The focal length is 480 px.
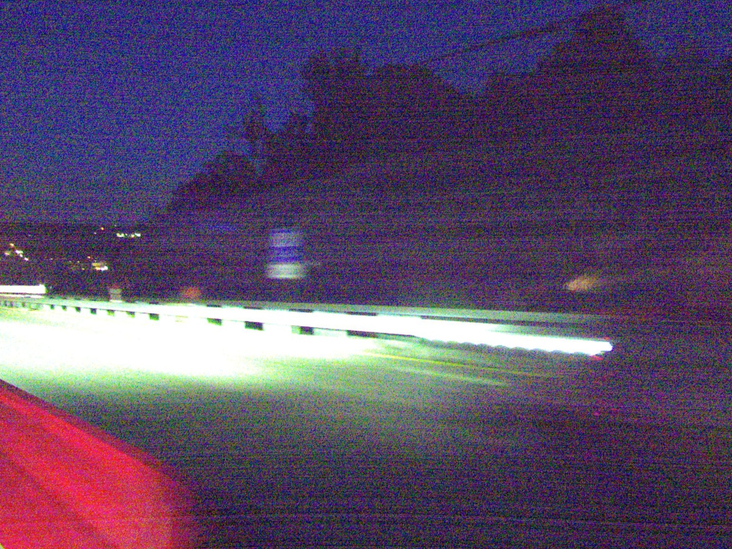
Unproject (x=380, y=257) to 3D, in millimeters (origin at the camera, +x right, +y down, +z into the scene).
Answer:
(1856, -2101, 62369)

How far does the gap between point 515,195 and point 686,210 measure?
599 inches

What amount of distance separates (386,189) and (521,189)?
29.5 metres

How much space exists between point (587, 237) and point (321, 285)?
3522cm

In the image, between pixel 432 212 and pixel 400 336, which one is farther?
pixel 432 212

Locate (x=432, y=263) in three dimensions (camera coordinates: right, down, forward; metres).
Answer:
(7.86, -1.31, 57.47)

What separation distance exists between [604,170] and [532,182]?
6.97 meters

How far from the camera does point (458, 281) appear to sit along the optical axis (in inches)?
2164

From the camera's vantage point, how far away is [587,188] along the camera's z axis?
159 feet

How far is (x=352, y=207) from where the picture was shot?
67244 millimetres

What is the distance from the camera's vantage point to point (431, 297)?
5511cm

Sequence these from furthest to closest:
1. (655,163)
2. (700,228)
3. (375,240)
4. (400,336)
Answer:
(375,240) → (655,163) → (700,228) → (400,336)

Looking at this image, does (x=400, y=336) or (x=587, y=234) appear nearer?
(x=400, y=336)

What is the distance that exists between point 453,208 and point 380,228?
10239 mm

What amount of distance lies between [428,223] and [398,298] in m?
10.3

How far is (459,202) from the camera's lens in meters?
57.3

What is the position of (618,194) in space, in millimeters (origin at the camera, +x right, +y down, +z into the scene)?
(24058, -7427, 47113)

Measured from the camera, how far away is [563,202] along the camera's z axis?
5010 centimetres

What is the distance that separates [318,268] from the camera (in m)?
69.4

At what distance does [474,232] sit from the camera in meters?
54.6

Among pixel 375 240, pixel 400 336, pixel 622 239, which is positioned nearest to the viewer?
pixel 400 336

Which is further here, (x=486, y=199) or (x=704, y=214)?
(x=486, y=199)

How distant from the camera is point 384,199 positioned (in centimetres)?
6513
